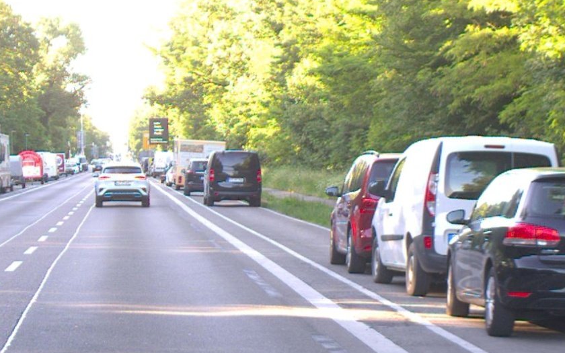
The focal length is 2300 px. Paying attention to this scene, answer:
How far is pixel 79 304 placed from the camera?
75.9 ft

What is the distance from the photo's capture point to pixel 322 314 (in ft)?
72.2

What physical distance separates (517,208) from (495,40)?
40.0m

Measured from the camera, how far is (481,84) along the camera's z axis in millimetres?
62056

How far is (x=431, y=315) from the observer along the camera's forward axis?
22.0m

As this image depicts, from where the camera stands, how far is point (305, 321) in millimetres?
20738

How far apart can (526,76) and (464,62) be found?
3.70m

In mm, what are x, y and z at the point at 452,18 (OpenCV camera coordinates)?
(4956, -4580, 67804)

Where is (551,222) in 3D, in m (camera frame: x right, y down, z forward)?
(2.27, 0.38, 19.58)

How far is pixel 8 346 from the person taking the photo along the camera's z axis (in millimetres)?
17951

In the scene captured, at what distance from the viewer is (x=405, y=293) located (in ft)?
83.8

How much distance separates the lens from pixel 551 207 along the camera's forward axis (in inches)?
770

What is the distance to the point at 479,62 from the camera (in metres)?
62.2

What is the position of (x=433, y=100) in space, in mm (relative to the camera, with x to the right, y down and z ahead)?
(4565, -2283, 70115)
